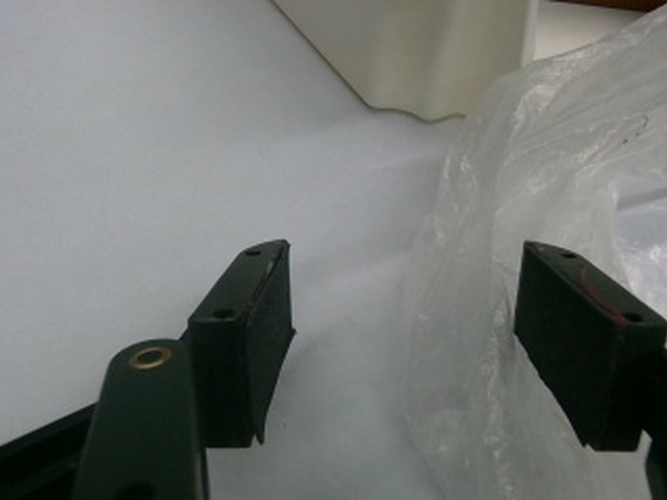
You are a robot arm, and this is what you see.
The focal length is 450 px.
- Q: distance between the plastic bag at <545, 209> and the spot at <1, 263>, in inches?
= 6.0
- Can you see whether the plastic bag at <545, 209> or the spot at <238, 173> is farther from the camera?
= spot at <238, 173>
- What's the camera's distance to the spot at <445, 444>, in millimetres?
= 96
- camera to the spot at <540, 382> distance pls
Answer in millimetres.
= 90
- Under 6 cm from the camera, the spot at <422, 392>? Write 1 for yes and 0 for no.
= 0
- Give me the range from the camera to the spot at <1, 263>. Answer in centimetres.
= 12.6
